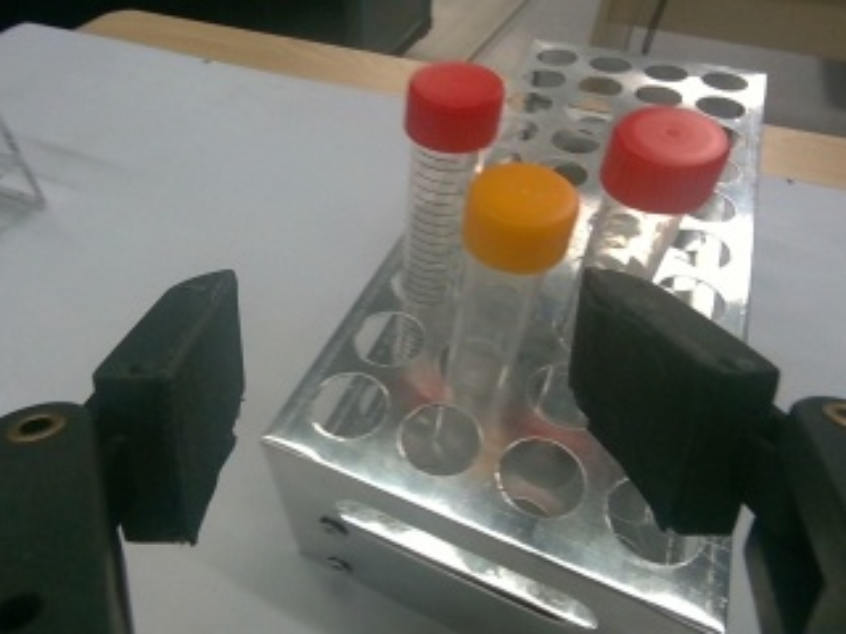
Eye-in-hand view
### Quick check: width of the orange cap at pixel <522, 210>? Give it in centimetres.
about 1.9 centimetres

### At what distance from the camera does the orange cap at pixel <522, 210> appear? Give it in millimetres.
about 101 millimetres

